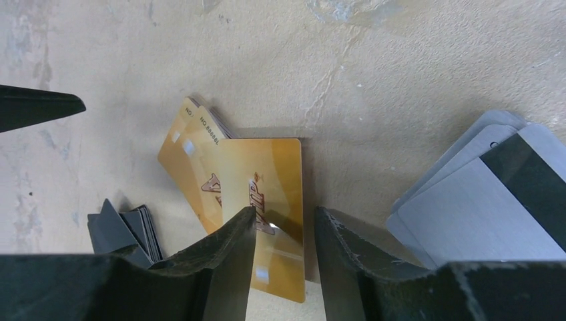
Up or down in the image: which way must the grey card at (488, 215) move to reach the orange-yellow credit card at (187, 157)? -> up
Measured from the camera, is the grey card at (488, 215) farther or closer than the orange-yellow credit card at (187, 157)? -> closer
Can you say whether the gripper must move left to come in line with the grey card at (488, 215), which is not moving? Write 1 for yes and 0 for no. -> 0
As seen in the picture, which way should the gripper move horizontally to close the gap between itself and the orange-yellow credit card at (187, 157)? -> left
